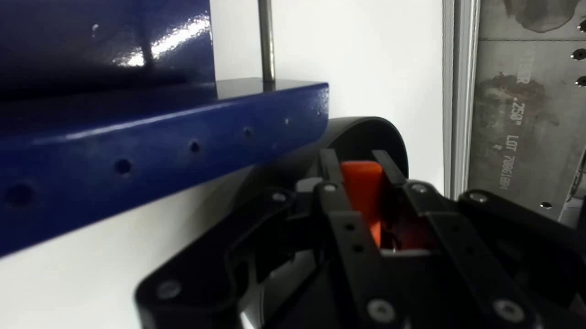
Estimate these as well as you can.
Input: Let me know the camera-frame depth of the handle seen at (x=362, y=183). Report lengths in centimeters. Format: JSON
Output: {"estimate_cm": 14.3}
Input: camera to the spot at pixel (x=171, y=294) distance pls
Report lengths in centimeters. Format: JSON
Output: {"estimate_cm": 7.8}
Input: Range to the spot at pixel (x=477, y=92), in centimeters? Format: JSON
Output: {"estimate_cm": 56.0}
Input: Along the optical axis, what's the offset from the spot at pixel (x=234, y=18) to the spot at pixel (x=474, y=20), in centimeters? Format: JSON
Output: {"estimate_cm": 27.4}
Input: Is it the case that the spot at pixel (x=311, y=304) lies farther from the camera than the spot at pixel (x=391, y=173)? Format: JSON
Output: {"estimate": false}
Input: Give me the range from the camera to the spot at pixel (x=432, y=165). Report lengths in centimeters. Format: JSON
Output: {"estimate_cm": 56.3}
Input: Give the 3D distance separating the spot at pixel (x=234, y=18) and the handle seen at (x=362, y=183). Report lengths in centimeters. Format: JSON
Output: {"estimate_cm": 13.3}
